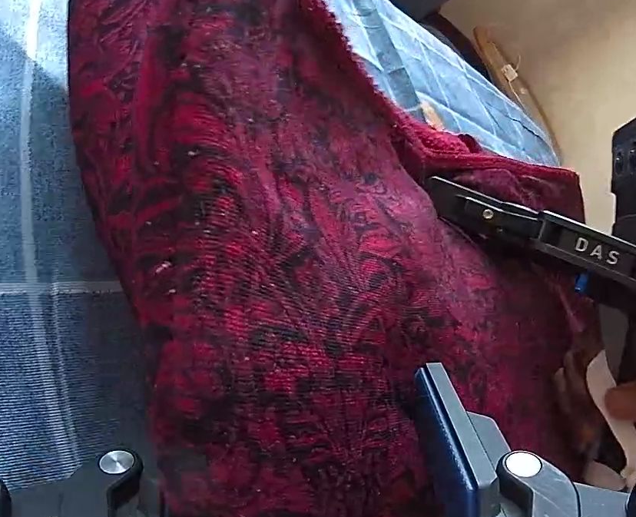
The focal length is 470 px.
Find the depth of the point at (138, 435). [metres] That's 0.118 m.
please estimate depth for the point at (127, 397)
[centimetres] It's 12.0 cm away.
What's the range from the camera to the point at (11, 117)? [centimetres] The point at (11, 117) sits about 12.0 cm away.
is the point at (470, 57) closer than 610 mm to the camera nope
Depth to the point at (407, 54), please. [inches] I'd say 16.0 in.
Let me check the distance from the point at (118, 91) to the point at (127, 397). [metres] Looks like 0.085 m.
